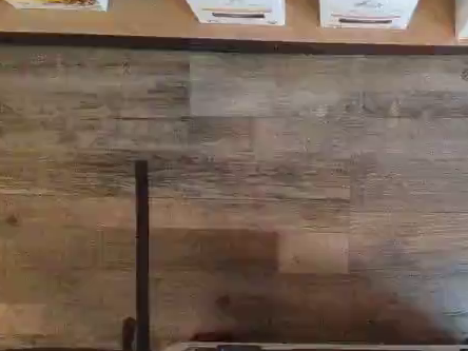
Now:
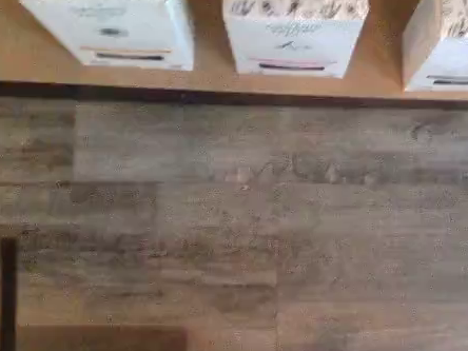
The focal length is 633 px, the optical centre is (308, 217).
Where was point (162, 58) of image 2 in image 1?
[263, 16]
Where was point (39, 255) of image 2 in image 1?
[165, 174]
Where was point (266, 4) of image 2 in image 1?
out of view
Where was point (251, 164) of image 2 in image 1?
[329, 102]
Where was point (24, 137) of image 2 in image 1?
[152, 81]
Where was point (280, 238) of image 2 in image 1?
[352, 162]
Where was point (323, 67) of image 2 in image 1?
[390, 21]
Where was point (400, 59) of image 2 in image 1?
[452, 13]
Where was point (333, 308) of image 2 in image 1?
[394, 217]
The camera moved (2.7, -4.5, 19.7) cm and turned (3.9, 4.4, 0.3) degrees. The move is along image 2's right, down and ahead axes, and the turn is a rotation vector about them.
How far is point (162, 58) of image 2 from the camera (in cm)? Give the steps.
Match in image 1: (263, 16)
Lens distortion: small
Without the rotation = (263, 16) rotated by (-3.9, -4.4, -0.3) degrees = (214, 61)
Disparity in x = 214 − 162 = 52 px
Pixels from centre = 214 − 308 = -94 px
Depth = (focal length × move right − pixels from centre × move ahead) / disparity = (633 × 2.7 − (-94) × 19.7) / 52 = (1709.1 − (-1851.8)) / 52 = 3560.9 / 52 = 68.5 cm
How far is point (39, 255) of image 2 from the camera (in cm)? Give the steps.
Match in image 1: (165, 174)
Lens distortion: small
Without the rotation = (165, 174) rotated by (-3.9, -4.4, -0.3) degrees = (113, 218)
Disparity in x = 113 − 39 = 74 px
Pixels from centre = 113 − 308 = -195 px
Depth = (focal length × move right − pixels from centre × move ahead) / disparity = (633 × 2.7 − (-195) × 19.7) / 74 = (1709.1 − (-3841.5)) / 74 = 5550.6 / 74 = 75.0 cm
